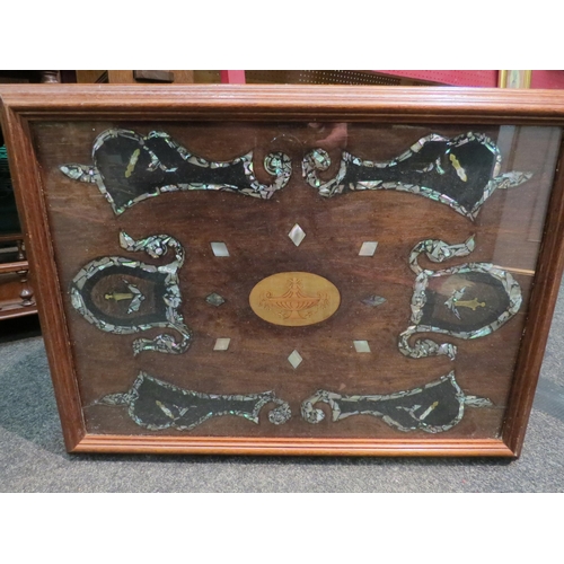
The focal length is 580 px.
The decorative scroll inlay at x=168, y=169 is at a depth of 0.73m.
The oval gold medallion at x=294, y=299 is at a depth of 0.78m.
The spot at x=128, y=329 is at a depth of 0.80m.
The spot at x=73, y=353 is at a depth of 0.81m.
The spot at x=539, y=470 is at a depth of 0.83m.
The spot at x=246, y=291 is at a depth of 0.78m.
